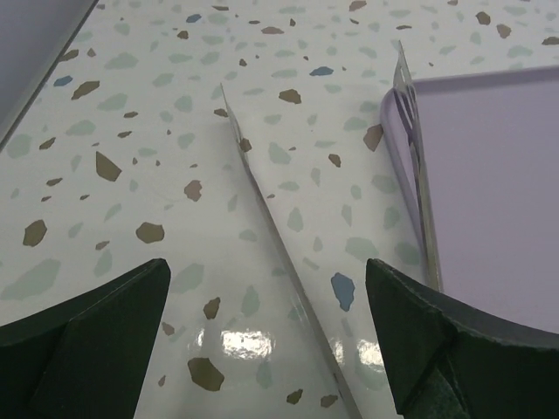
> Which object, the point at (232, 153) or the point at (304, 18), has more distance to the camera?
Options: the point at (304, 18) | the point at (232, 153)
the point at (304, 18)
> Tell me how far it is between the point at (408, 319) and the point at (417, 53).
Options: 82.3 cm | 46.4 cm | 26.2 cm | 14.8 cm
26.2 cm
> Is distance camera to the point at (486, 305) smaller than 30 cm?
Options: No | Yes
Yes
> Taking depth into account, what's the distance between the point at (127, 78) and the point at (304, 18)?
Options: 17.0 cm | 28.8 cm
17.0 cm
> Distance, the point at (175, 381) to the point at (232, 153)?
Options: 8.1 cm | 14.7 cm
14.7 cm
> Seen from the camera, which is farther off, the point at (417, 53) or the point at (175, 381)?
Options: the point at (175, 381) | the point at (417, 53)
the point at (417, 53)
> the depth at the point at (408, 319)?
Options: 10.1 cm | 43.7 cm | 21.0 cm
10.1 cm
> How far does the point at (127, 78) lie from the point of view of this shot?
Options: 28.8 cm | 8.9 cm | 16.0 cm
28.8 cm
